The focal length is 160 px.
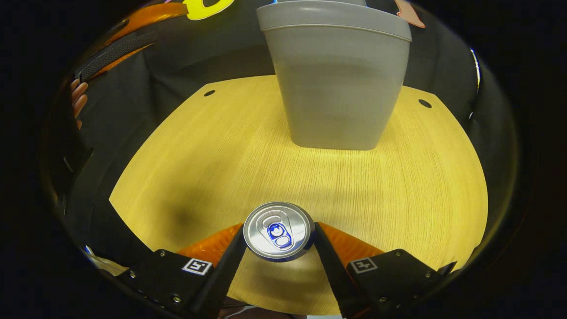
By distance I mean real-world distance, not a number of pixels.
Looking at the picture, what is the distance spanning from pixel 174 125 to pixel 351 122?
0.442 m

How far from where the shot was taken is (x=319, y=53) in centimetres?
11.7

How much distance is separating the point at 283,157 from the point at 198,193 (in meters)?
0.153

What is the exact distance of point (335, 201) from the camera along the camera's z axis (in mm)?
192

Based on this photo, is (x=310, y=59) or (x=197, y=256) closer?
(x=197, y=256)

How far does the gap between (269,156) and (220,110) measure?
0.224m

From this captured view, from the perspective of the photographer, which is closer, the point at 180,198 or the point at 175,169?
the point at 180,198

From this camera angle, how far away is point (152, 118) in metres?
0.709

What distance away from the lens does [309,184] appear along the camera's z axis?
0.694 ft

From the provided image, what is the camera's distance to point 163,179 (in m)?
0.244

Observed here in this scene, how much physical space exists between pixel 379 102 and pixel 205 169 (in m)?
0.288

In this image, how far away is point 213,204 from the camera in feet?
0.676

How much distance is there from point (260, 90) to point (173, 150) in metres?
0.291

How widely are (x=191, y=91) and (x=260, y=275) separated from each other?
80.8 centimetres

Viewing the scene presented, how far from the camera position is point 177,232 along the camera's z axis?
0.177 meters

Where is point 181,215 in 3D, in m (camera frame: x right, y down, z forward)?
(-0.162, 0.101, 0.196)

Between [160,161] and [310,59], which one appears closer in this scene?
[310,59]

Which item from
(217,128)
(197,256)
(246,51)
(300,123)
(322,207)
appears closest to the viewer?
(197,256)

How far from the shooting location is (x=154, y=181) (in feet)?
0.798

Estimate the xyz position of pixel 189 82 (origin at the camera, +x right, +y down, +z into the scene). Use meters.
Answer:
(-0.430, -0.406, 0.544)

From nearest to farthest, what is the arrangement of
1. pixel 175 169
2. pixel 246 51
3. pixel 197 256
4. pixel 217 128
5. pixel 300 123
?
1. pixel 197 256
2. pixel 300 123
3. pixel 175 169
4. pixel 217 128
5. pixel 246 51

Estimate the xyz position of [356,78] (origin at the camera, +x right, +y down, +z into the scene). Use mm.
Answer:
(80, -99, 135)

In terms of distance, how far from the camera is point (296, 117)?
0.671 ft
